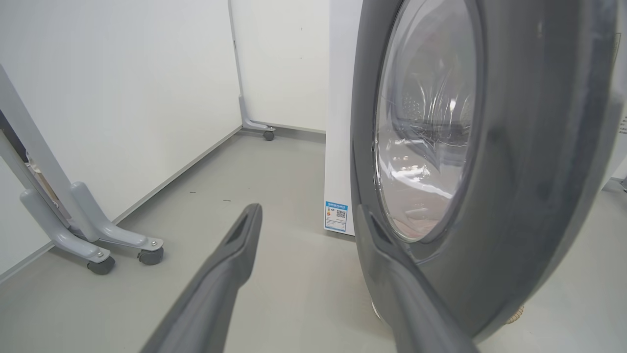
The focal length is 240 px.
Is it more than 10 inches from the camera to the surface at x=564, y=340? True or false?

True.

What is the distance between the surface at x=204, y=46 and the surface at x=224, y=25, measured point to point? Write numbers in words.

Six inches.

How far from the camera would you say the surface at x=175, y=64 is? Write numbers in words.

Thirty-five inches.

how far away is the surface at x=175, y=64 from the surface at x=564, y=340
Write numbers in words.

Fifty-three inches.

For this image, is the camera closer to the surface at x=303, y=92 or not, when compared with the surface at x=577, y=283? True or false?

False.

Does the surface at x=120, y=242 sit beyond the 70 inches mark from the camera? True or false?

False.

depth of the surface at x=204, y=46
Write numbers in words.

Thirty-nine inches.

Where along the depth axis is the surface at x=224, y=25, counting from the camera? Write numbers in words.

Forty-two inches.

